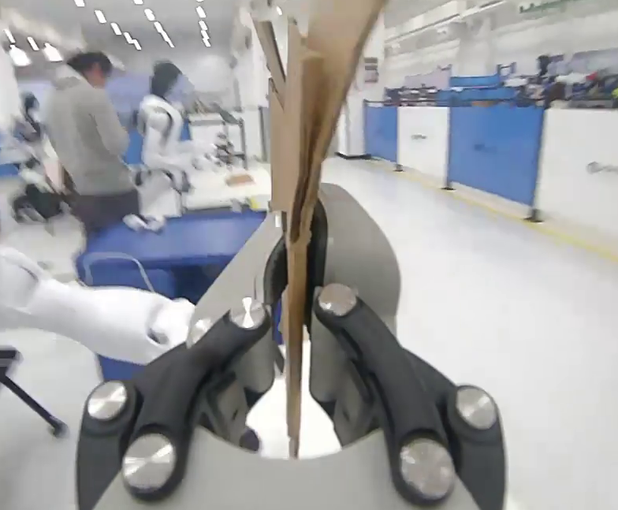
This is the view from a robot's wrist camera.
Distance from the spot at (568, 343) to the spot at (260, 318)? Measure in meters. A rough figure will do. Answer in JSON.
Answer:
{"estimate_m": 2.5}
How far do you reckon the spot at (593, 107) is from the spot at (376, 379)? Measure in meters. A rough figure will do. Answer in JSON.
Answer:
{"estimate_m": 3.9}
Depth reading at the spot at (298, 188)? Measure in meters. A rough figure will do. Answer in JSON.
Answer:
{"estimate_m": 0.1}
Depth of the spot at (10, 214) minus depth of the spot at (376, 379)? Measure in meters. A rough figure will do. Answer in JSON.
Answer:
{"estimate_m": 4.2}
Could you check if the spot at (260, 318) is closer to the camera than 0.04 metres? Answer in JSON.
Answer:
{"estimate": false}
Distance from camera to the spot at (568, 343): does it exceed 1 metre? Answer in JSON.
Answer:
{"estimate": true}
